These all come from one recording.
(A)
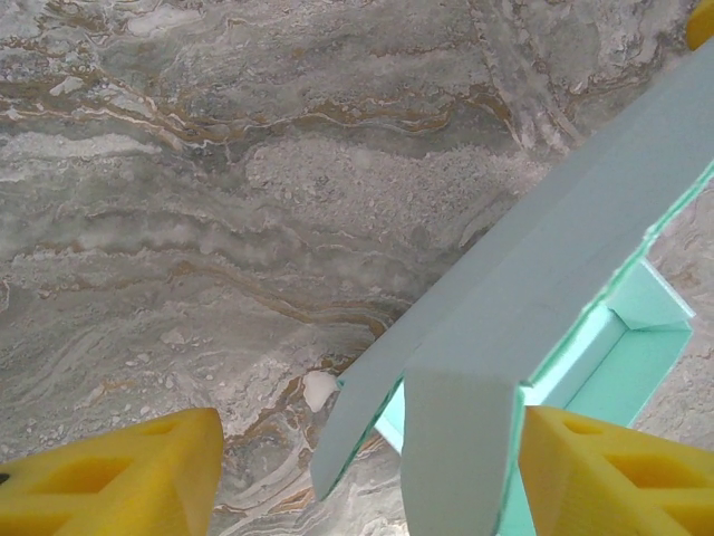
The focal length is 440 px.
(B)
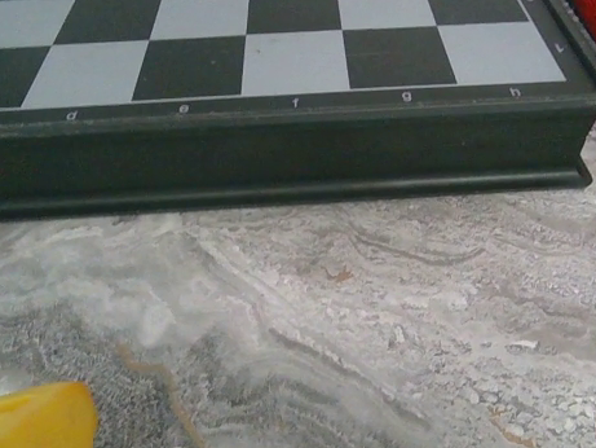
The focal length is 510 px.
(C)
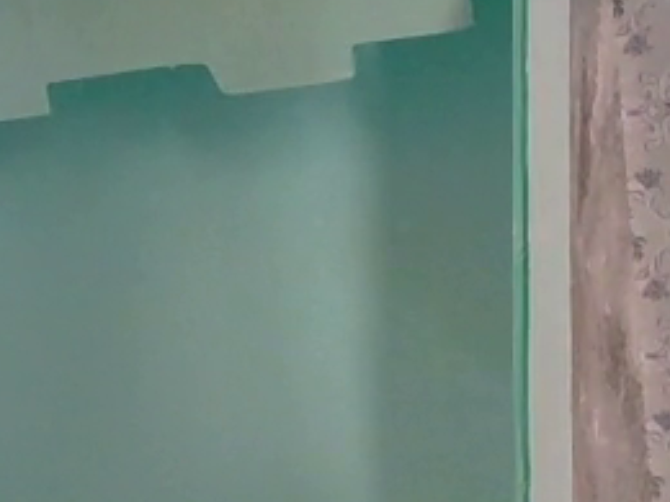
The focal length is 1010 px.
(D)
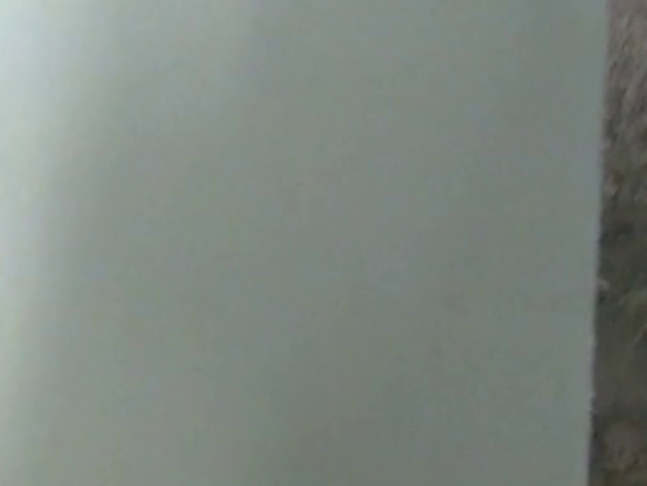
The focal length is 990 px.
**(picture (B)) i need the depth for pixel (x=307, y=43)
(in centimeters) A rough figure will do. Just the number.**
21

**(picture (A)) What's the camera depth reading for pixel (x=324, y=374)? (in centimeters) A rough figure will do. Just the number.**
22

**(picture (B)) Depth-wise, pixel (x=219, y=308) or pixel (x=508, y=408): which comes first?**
pixel (x=508, y=408)

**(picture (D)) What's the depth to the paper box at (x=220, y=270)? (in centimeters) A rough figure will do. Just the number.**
5

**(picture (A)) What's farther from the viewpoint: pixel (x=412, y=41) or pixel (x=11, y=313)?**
pixel (x=412, y=41)

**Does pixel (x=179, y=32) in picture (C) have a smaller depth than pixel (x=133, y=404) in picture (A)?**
yes

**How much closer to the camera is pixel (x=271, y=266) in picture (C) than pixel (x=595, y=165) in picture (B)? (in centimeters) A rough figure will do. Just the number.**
7

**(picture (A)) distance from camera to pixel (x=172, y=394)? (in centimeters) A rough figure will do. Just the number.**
21

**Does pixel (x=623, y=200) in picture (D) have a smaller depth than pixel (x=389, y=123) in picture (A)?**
yes

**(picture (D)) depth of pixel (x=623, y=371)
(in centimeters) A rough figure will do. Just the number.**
14

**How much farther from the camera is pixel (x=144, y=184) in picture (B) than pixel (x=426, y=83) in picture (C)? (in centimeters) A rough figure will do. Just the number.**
6

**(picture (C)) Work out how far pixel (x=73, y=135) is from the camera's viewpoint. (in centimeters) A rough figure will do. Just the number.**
15

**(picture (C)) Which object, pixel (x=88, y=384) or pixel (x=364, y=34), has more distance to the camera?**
pixel (x=88, y=384)

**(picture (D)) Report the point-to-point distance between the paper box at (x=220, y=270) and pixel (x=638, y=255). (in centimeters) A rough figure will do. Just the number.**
10

